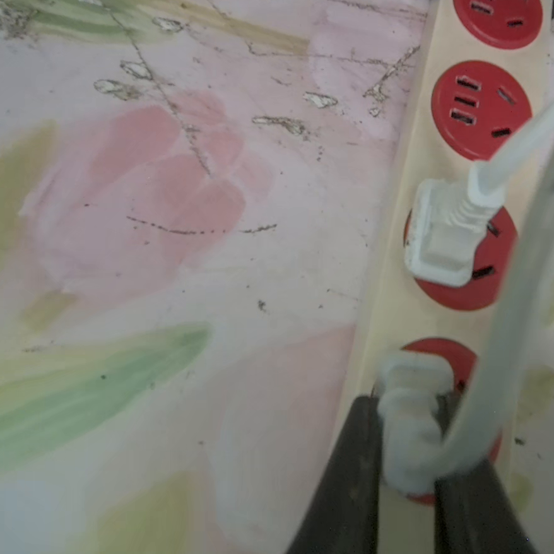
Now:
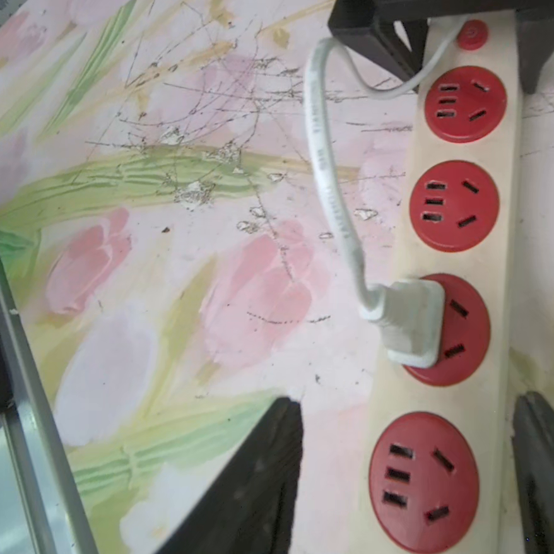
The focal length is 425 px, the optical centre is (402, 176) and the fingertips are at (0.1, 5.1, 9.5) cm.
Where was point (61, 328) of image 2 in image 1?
out of view
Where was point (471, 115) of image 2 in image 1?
[508, 20]
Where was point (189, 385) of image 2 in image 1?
[7, 333]
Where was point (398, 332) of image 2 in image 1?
[470, 234]
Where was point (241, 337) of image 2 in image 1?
[120, 253]
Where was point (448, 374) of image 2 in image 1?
[474, 297]
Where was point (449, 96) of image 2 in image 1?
out of view
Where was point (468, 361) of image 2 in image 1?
[495, 285]
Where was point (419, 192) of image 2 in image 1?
[448, 85]
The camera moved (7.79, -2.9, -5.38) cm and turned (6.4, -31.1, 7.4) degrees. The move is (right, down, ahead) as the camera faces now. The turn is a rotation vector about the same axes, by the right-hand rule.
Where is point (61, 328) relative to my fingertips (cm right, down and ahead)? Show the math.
In image 1: out of view, so can't triangulate
Depth by eye ≈ 25.6 cm
Right of the camera ≈ -20.6 cm
Down from the camera ≈ 8.5 cm
From the fingertips = (right, down, depth) - fingertips = (-20.6, 8.5, 25.6) - (0.1, 5.1, 9.5) = (-20.7, 3.4, 16.1) cm
Would closing now pinch that exact spot? no
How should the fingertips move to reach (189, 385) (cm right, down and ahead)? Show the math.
In image 1: (7, 333)
Lens distortion: small
With the camera's turn undone = (7, 333) rotated by (-6.4, 31.1, -7.4) degrees = (324, 369)
Shift in x = 324 - 189 = 135 px
Pixels from centre = 324 - 402 = -78 px
Depth = (focal length * move right - pixels from centre * move ahead) / shift = (425 * 7.79 - (-78) * (-5.38)) / 135 = (3310.75 - 419.64) / 135 = 2891.11 / 135 = 21.4 cm
Right of the camera ≈ -10.7 cm
Down from the camera ≈ 9.8 cm
From the fingertips = (right, down, depth) - fingertips = (-10.7, 9.8, 21.4) - (0.1, 5.1, 9.5) = (-10.8, 4.7, 11.9) cm
Would closing now pinch that exact spot? no
